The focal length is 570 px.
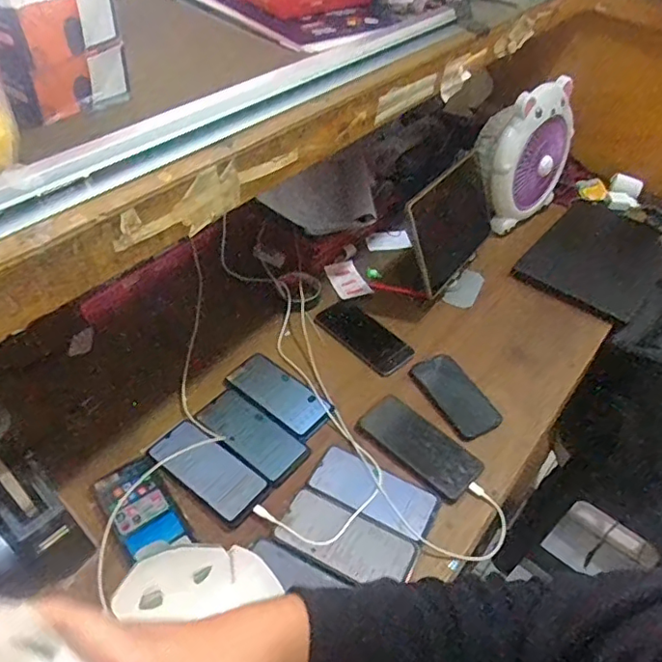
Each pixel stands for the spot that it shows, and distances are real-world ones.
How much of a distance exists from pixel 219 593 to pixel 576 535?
121.2 cm

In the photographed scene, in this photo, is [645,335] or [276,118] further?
[645,335]

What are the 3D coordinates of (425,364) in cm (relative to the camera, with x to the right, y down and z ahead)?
(14.2, 5.0, 86.8)

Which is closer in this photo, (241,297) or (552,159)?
(241,297)

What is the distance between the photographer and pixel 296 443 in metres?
0.770

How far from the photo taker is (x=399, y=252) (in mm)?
1010

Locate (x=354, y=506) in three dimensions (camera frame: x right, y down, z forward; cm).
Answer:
(2.9, 21.8, 71.3)

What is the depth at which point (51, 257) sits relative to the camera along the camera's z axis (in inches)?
17.72

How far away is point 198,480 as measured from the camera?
2.382 feet

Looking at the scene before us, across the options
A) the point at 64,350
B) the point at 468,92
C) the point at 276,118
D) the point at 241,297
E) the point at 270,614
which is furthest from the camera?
the point at 468,92

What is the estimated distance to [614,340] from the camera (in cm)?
98.4

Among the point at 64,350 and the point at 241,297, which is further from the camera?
the point at 241,297

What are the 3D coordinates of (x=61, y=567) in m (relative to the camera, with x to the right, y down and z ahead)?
(-0.297, 0.261, 0.632)

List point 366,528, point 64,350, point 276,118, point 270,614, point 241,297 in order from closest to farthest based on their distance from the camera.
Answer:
1. point 270,614
2. point 276,118
3. point 366,528
4. point 64,350
5. point 241,297

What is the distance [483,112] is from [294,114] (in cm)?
59.0

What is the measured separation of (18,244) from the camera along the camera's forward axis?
1.416ft

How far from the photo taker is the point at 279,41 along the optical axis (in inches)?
28.98

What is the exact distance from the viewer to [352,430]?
2.628ft

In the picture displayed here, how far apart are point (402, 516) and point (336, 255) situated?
1.633 ft

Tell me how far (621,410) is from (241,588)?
85.7 centimetres

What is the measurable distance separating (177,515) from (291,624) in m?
0.425

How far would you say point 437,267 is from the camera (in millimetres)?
991

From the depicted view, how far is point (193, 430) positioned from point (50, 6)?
515 mm
